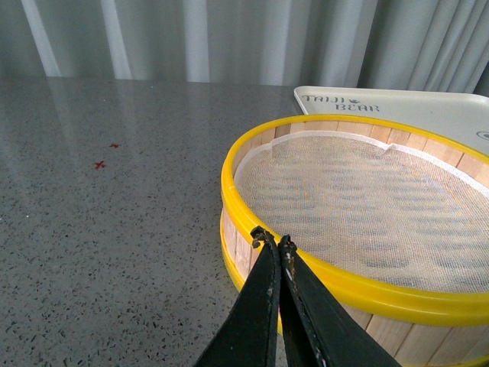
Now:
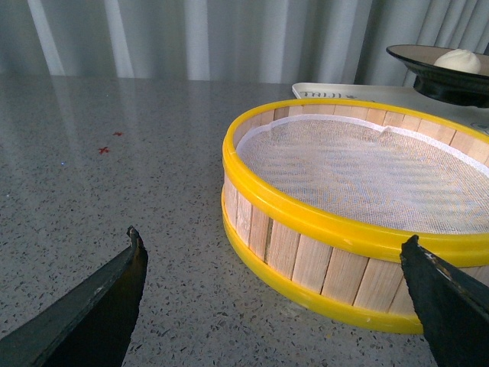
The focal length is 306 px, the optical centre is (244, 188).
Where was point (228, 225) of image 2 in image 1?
[226, 256]
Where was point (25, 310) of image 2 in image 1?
[16, 355]
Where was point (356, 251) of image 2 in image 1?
[359, 308]
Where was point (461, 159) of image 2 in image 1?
[469, 183]
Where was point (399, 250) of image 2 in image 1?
[406, 310]
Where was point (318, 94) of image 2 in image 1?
[320, 98]
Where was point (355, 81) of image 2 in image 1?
[359, 82]
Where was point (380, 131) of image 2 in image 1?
[385, 149]
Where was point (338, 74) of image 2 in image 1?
[341, 76]
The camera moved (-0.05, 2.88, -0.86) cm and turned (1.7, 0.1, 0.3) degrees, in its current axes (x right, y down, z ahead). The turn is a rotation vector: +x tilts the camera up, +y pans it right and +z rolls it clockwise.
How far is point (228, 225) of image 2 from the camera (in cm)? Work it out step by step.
In image 1: (226, 256)
Lens distortion: small
Without the rotation = (226, 256) rotated by (-1.7, -0.1, -0.3) degrees = (226, 266)
Shift in y = 266 - 225 = 41 px
Pixels from centre = 266 - 188 = 78 px
Depth = (focal length * move down - pixels from centre * move ahead) / shift = (306 * 2.88 - 78 * (-0.86)) / 41 = (881.28 - (-67.08)) / 41 = 948.36 / 41 = 23.1 cm
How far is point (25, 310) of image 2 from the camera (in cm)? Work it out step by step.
In image 1: (16, 355)
Lens distortion: small
Without the rotation = (16, 355) rotated by (-1.7, -0.1, -0.3) degrees = (12, 368)
Shift in y = 368 - 310 = 58 px
Pixels from centre = 368 - 188 = 180 px
Depth = (focal length * move down - pixels from centre * move ahead) / shift = (306 * 2.88 - 180 * (-0.86)) / 58 = (881.28 - (-154.8)) / 58 = 1036.08 / 58 = 17.9 cm
